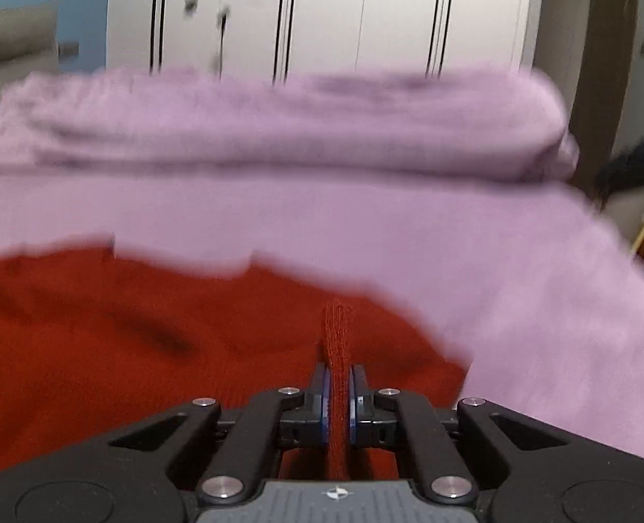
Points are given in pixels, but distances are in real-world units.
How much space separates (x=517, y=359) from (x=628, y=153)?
218.9 centimetres

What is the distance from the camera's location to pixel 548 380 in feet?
0.794

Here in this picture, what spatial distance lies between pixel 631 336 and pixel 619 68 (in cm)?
318.5

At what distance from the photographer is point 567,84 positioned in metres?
2.874

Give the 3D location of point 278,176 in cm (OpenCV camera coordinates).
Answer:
(-7.0, -13.5, 60.1)

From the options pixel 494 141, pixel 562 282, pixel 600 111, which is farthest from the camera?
pixel 600 111

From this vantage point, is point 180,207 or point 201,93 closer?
point 180,207

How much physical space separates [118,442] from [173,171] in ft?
2.043

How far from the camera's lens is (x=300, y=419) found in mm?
88

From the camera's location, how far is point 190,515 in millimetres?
48

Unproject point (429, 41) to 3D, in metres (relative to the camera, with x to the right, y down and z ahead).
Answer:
(0.545, -1.147, 1.713)

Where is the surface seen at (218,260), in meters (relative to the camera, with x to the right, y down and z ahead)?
(-0.105, -0.002, 0.383)

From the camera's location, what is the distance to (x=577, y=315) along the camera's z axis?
31.0 cm

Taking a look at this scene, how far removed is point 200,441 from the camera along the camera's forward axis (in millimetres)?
73

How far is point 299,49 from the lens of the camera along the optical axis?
6.092ft

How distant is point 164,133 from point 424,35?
5.341 ft

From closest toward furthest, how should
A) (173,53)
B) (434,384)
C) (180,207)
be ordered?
(434,384) → (180,207) → (173,53)

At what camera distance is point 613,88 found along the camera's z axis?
7.259ft

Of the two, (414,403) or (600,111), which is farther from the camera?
(600,111)

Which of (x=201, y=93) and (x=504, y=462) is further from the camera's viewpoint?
(x=201, y=93)

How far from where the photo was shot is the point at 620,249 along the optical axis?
1.528 ft

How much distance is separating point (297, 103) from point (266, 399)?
77.2cm

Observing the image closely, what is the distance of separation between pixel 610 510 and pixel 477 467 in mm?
33
